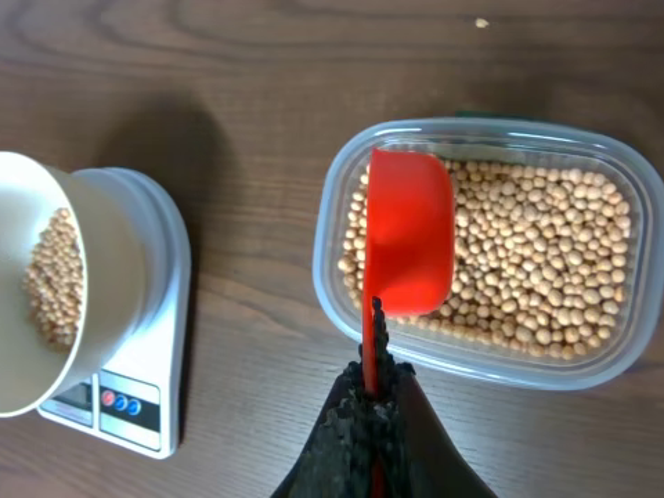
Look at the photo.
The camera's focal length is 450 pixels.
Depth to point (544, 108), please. Roughly 25.9 cm.
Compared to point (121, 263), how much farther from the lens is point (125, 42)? Close to 10.3 cm.
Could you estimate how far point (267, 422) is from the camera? Close to 33.5 cm.
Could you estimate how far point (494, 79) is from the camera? Depth: 27.1 cm.
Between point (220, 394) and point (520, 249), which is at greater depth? Point (220, 394) is further.
